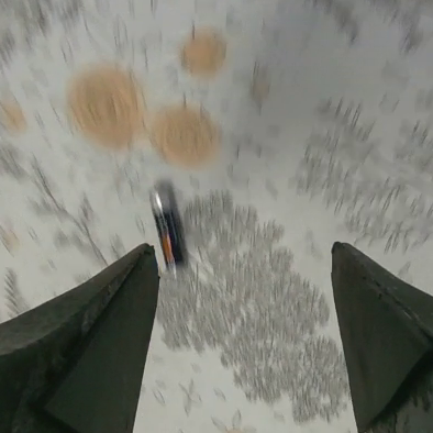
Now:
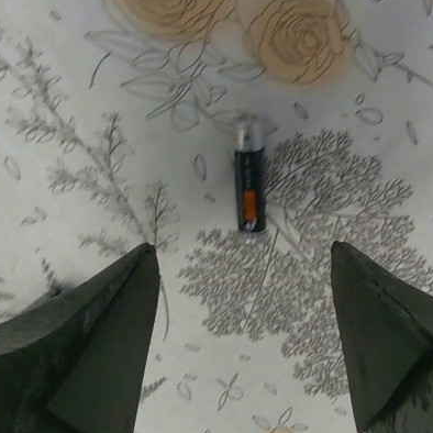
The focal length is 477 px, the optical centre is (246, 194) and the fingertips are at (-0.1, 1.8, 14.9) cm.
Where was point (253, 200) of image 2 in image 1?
[170, 243]
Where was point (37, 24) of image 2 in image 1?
[38, 147]
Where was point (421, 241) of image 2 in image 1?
[301, 267]
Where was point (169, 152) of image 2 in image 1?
[120, 216]
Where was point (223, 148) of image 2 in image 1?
[151, 210]
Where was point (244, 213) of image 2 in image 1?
[167, 253]
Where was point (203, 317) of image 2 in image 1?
[160, 333]
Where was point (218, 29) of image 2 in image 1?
[135, 137]
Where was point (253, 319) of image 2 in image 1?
[194, 334]
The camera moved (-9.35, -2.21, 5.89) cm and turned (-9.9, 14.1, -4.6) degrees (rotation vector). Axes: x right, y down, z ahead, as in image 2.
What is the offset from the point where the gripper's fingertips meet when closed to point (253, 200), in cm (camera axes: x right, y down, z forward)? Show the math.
Match in image 1: (170, 243)
Lens distortion: small
With the camera's turn undone = (170, 243) rotated by (9.9, -14.1, 4.6) degrees = (41, 149)
Parallax in x = 41 - 253 = -212 px
Pixels from centre = 41 - 246 = -205 px
Depth = (focal length * move right - pixels from centre * move ahead) / parallax = (477 * (-9.35) - (-205) * 5.89) / (-212) = (-4459.95 - (-1207.45)) / (-212) = -3252.5 / (-212) = 15.3 cm
Right of the camera = (x - centre x) * depth / focal length = (253 - 246) * 15.3 / 477 = 0.2 cm
Down from the camera = (y - centre y) * depth / focal length = (200 - 194) * 15.3 / 477 = 0.2 cm
Offset = (right, down, depth) - fingertips = (0.2, 0.2, 15.3) - (-0.1, 1.8, 14.9) = (0.3, -1.6, 0.4) cm
Between the fingers? maybe
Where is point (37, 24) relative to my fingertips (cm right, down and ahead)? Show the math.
Match in image 1: (38, 147)
Lens distortion: small
With the camera's turn undone = (38, 147) rotated by (9.9, -14.1, 4.6) degrees = (-125, 21)
Parallax in x = -125 - 37 = -162 px
Pixels from centre = -125 - 246 = -371 px
Depth = (focal length * move right - pixels from centre * move ahead) / parallax = (477 * (-9.35) - (-371) * 5.89) / (-162) = (-4459.95 - (-2185.19)) / (-162) = -2274.76 / (-162) = 14.0 cm
Right of the camera = (x - centre x) * depth / focal length = (37 - 246) * 14.0 / 477 = -6.1 cm
Down from the camera = (y - centre y) * depth / focal length = (24 - 194) * 14.0 / 477 = -5.0 cm
Offset = (right, down, depth) - fingertips = (-6.1, -5.0, 14.0) - (-0.1, 1.8, 14.9) = (-6.0, -6.8, -0.9) cm
Between the fingers? no
